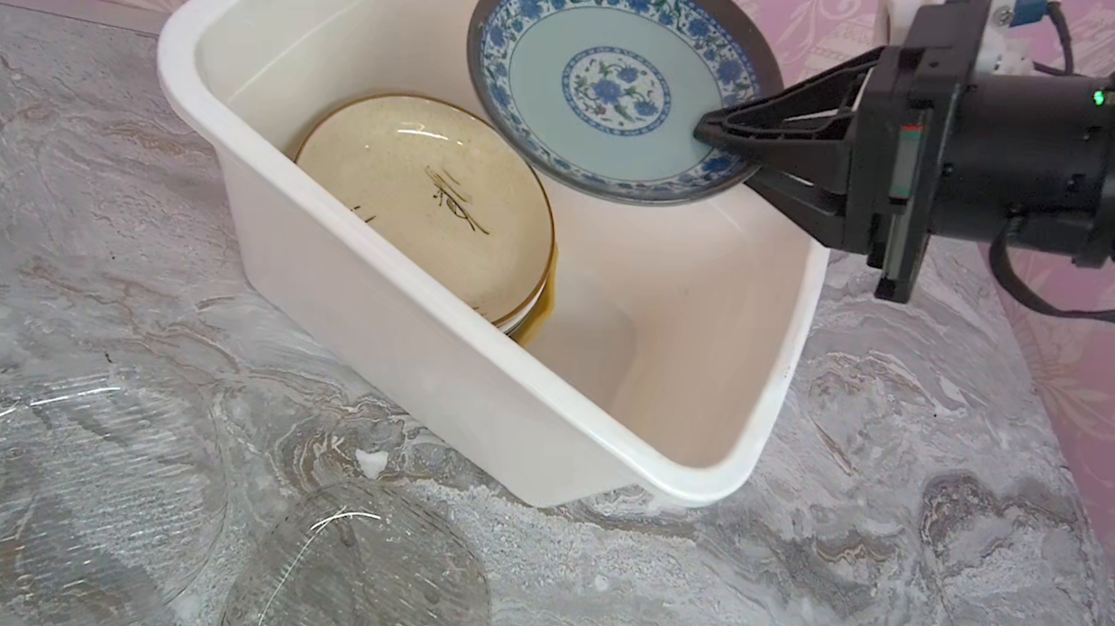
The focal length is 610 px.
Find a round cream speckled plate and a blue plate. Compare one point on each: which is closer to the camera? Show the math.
Round cream speckled plate: pixel (411, 159), depth ≈ 43.6 cm
Blue plate: pixel (609, 47), depth ≈ 30.2 cm
Compare the depths: 30.2 < 43.6
Answer: blue plate
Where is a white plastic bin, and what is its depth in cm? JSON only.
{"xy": [309, 47], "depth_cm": 36.1}
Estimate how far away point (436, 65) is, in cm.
44.7
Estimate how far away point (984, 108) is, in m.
0.213
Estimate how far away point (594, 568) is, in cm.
42.8
